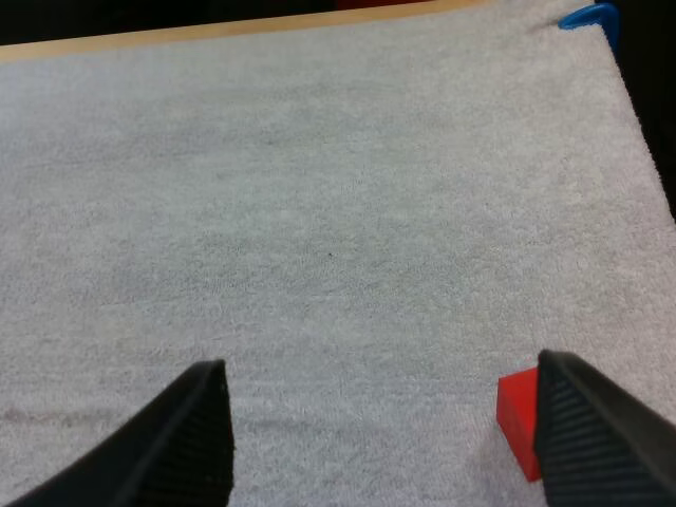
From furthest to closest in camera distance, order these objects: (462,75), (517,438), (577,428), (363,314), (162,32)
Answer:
1. (162,32)
2. (462,75)
3. (363,314)
4. (517,438)
5. (577,428)

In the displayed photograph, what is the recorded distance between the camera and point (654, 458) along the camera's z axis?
82 mm

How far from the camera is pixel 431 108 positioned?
0.549m

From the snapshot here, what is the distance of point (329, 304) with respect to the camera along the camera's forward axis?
0.421 metres

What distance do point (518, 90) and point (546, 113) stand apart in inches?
1.56

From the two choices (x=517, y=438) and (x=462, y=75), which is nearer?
(x=517, y=438)

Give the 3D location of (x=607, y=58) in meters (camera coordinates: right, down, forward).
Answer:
(0.227, -0.178, 0.562)

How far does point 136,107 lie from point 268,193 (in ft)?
0.668

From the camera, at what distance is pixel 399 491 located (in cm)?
33.1

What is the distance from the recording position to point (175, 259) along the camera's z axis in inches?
18.53

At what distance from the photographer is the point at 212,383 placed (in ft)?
0.363

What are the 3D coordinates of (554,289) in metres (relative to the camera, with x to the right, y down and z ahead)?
(0.130, 0.017, 0.403)

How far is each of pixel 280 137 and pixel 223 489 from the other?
46.3 centimetres

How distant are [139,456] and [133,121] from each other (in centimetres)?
56.9

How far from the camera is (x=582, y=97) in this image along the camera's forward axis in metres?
0.530

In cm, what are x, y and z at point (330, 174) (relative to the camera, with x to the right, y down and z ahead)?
(-1.2, -7.0, 51.0)

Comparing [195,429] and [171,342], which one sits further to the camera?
[171,342]

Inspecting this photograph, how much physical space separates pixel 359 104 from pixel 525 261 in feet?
0.753

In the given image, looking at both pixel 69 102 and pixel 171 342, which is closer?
pixel 171 342

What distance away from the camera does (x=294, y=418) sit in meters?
0.368

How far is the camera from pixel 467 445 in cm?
34.2

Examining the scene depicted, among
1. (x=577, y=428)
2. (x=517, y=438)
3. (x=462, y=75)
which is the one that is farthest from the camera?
(x=462, y=75)

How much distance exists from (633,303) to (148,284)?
319 millimetres
